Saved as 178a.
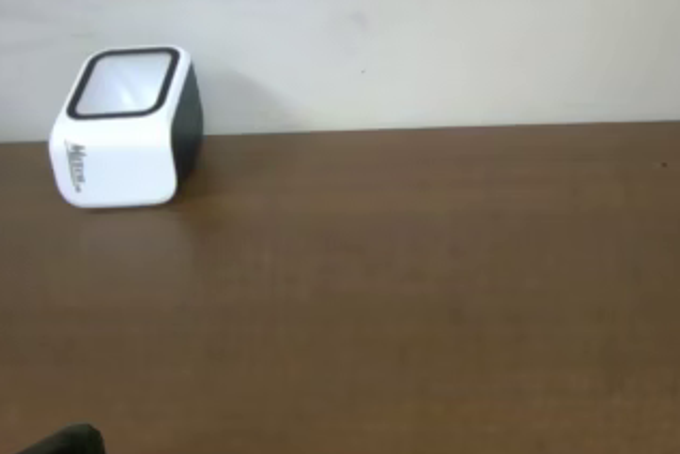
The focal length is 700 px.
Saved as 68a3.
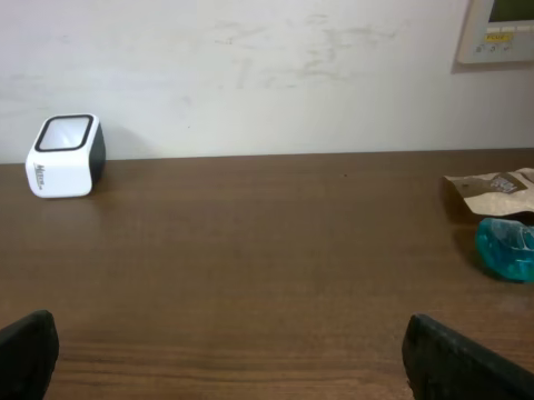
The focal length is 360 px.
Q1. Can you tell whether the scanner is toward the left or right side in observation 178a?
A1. Left

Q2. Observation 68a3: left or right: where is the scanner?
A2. Left

